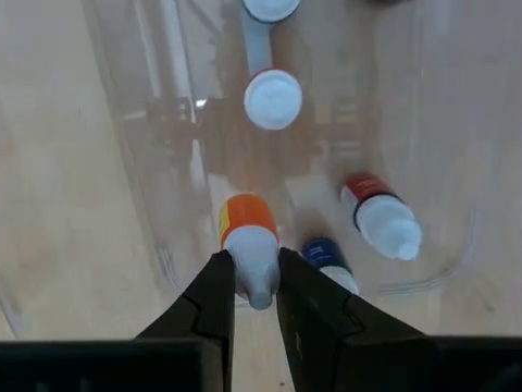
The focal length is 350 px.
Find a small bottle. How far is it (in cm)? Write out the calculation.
Pixel: (385, 222)
Endpoints: (362, 235), (400, 199)
Span in the image = sqrt((400 - 362)^2 + (235 - 199)^2) = 52 px
Real span ≈ 1.8 cm
Depth = focal length * real span / span in the image = 350 * 1.8 / 52 = 12.1 cm
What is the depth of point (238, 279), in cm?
9.7
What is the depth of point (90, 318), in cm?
19.0
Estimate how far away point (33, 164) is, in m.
0.157
